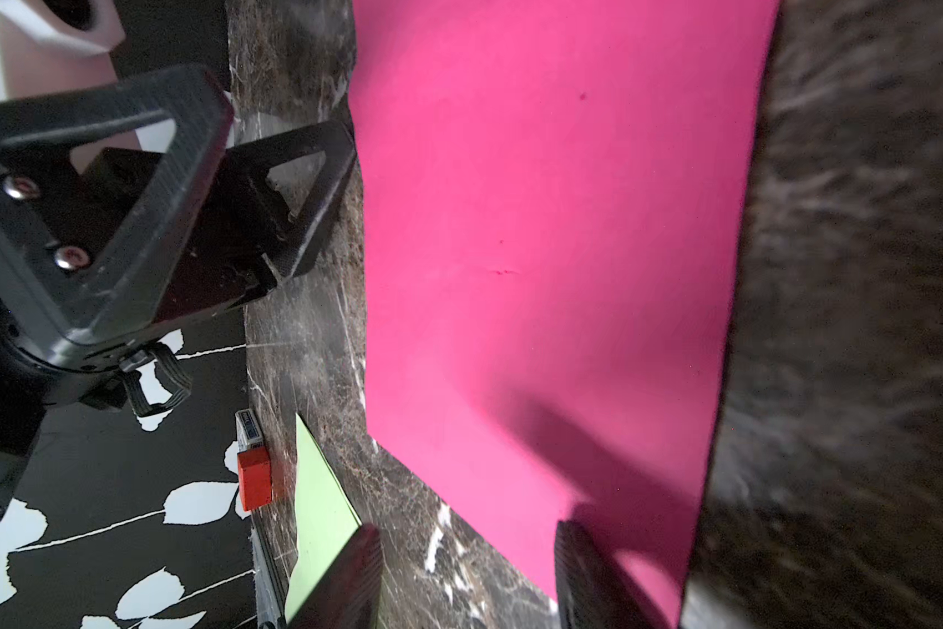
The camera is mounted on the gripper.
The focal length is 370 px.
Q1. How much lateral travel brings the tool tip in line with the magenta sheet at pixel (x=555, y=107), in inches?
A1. right by 0.8

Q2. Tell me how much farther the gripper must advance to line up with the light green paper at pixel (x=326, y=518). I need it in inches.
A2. 4.4

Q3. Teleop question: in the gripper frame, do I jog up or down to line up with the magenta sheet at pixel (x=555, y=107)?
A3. up

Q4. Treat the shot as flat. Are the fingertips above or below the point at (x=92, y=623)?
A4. above

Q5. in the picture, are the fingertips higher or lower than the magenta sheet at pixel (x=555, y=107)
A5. lower

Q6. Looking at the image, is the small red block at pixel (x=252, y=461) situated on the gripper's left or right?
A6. left

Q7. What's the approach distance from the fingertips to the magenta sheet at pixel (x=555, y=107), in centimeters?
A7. 3.3

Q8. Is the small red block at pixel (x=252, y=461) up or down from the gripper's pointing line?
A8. down

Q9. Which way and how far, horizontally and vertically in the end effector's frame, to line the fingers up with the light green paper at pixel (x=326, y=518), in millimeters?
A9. left by 97, down by 142

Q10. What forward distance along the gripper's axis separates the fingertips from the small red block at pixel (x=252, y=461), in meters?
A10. 0.245

